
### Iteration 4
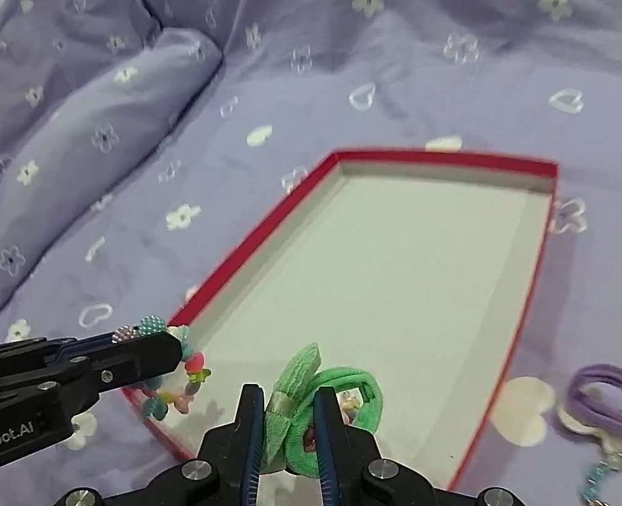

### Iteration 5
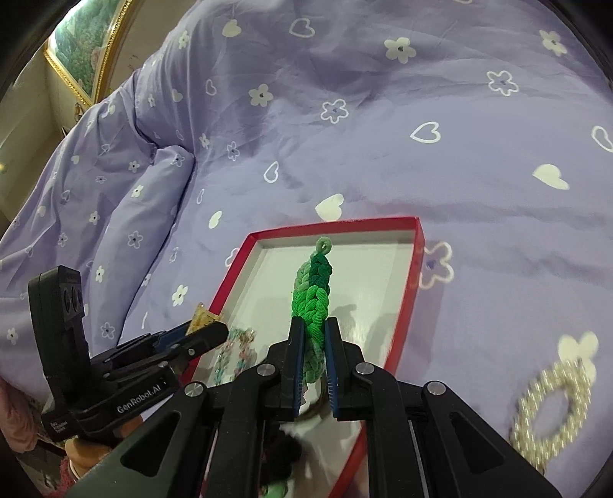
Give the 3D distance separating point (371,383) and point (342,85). Around 35.6 centimetres, point to point.
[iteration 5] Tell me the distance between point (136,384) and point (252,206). Looks like 30.9 centimetres.
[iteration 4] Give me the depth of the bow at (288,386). Roughly 11.5 centimetres from the viewpoint.
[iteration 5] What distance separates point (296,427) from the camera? It's about 14.9 centimetres away.
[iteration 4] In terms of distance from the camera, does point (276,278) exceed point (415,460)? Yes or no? Yes.
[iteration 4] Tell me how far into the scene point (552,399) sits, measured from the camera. I'd estimate 15.0 centimetres.
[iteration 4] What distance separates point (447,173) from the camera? 30.5 centimetres.
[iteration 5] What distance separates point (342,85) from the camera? About 26.7 centimetres from the camera.
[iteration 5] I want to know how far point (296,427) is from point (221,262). Around 25.2 centimetres, point to point.
